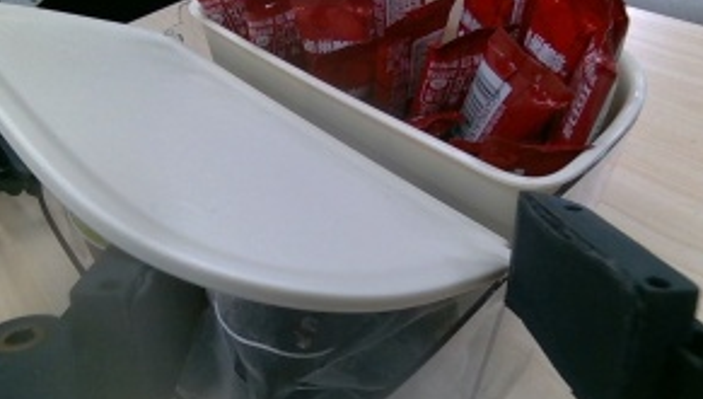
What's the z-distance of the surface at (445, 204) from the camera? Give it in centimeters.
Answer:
Its depth is about 14.1 cm.
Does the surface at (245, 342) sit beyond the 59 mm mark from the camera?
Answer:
Yes
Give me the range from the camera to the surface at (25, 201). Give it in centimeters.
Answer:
Estimated at 33.2 cm.
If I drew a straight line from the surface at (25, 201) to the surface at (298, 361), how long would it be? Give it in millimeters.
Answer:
I'd say 283 mm.
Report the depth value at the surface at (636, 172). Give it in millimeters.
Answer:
325 mm from the camera.
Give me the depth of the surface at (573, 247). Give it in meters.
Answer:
Around 0.082 m.
